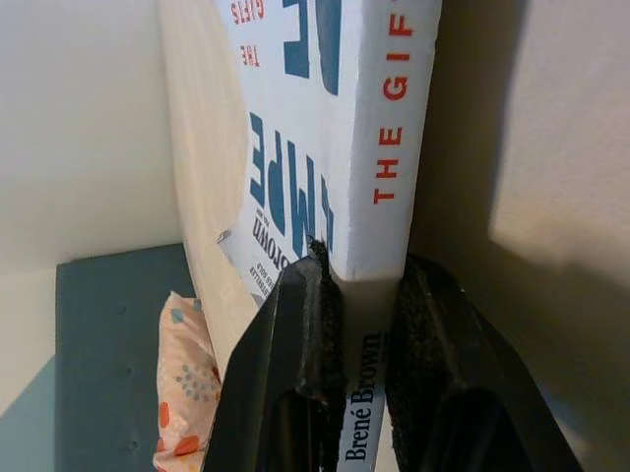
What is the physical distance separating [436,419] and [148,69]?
0.95 metres

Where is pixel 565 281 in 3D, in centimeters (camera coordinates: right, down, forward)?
(4.4, 0.9, 6.9)

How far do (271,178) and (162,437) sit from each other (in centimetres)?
83.3

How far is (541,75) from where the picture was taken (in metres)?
0.06

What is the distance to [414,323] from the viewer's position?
69 millimetres

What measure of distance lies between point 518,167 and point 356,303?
3.8 centimetres

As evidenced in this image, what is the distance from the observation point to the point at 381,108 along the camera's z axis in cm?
6.3

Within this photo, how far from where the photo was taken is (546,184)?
6.8 centimetres

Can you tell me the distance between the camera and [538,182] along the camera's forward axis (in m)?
0.07

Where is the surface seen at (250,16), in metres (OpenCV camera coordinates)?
(-0.023, -0.078, 0.142)

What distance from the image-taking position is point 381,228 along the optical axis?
0.07m

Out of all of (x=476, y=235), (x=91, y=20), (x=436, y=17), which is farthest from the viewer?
(x=91, y=20)

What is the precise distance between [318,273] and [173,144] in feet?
2.96

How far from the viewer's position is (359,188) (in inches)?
2.63

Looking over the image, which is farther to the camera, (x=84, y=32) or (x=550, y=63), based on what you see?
(x=84, y=32)

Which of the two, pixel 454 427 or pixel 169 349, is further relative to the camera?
pixel 169 349

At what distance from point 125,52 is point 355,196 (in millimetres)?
932

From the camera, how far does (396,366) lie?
3.00 inches

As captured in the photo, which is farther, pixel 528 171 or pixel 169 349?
pixel 169 349

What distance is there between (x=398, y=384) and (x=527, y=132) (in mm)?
51

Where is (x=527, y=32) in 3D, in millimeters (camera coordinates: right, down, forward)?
(35, -33, 65)

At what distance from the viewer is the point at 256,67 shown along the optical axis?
150 mm

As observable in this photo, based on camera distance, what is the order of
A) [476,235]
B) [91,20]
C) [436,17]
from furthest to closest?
[91,20], [476,235], [436,17]
